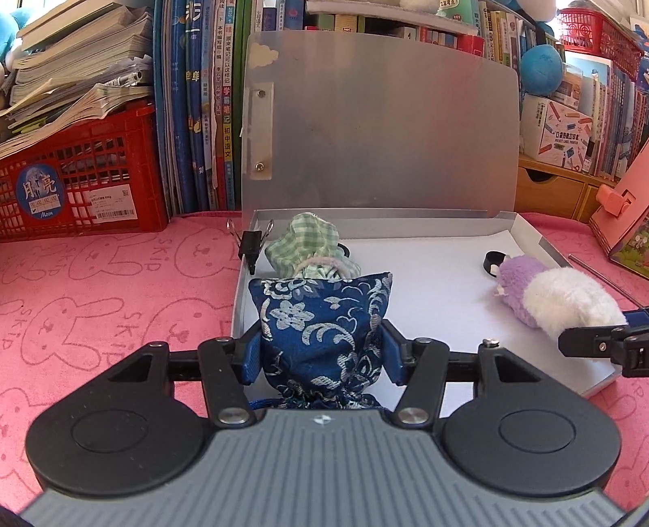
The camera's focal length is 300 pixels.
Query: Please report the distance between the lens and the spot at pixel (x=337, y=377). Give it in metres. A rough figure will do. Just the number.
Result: 0.11
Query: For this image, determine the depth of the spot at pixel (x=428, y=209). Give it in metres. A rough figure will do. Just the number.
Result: 0.29
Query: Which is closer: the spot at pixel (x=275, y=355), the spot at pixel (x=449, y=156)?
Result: spot at pixel (x=275, y=355)
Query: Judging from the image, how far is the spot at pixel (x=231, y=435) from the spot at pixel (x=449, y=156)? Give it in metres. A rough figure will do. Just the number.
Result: 0.33
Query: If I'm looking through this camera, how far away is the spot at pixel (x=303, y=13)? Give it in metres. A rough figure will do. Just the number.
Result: 0.24
